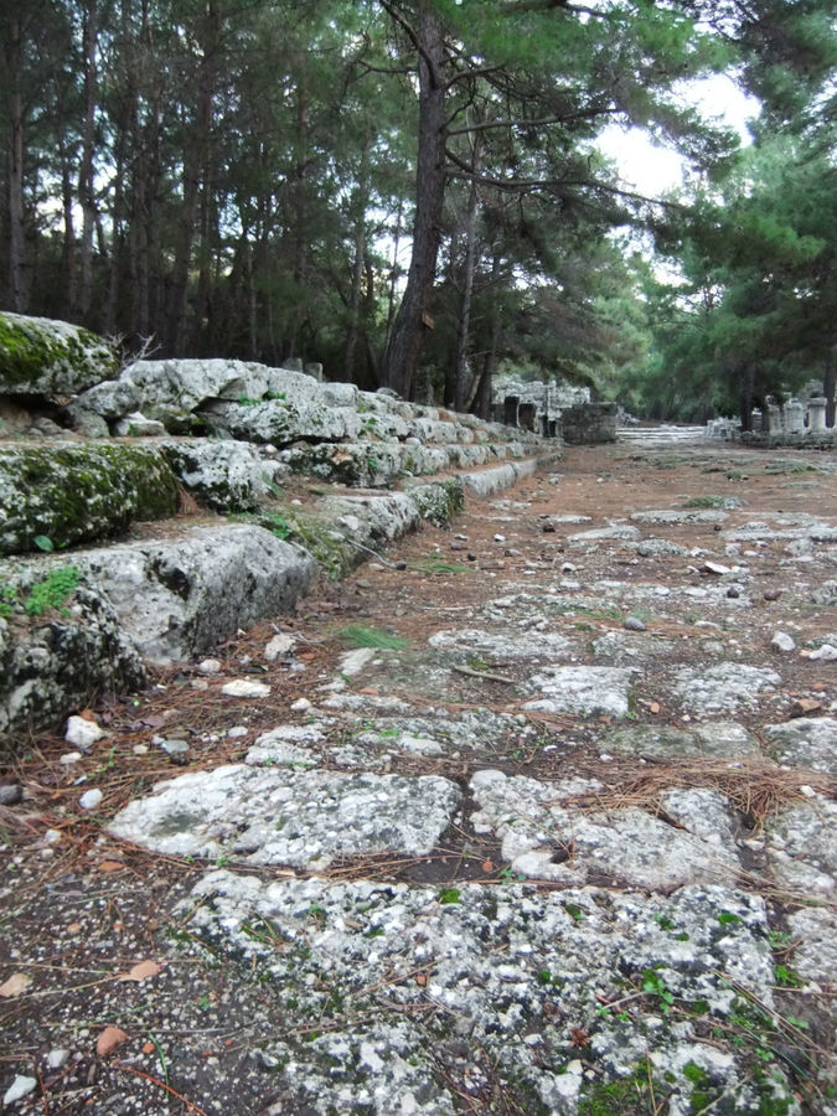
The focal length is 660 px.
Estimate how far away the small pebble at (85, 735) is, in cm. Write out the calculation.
Endpoints: (64, 734), (105, 734)
Physical size ≈ 9.2 cm
Size in pixels = 105 − 64 = 41 px
Distance from the camera = focal length × physical size ÷ size in pixels = 660 × 9.2 ÷ 41 = 148.1 cm
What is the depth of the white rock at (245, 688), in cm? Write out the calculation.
Endpoints: (221, 687), (270, 690)
Physical size ≈ 13.6 cm
Size in pixels = √((270 − 221)² + (690 − 687)²) = 49 px
Distance from the camera = focal length × physical size ÷ size in pixels = 660 × 13.6 ÷ 49 = 183.2 cm
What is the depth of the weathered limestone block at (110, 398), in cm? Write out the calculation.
Endpoints: (70, 412), (132, 381)
Physical size ≈ 30.4 cm
Size in pixels = √((132 − 70)² + (412 − 381)²) = 69 px
Distance from the camera = focal length × physical size ÷ size in pixels = 660 × 30.4 ÷ 69 = 290.8 cm
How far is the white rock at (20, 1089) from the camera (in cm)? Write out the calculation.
Endpoints: (24, 1075), (4, 1107)
Physical size ≈ 4.1 cm
Size in pixels = √((24 − 4)² + (1107 − 1075)²) = 38 px
Distance from the camera = focal length × physical size ÷ size in pixels = 660 × 4.1 ÷ 38 = 71.2 cm
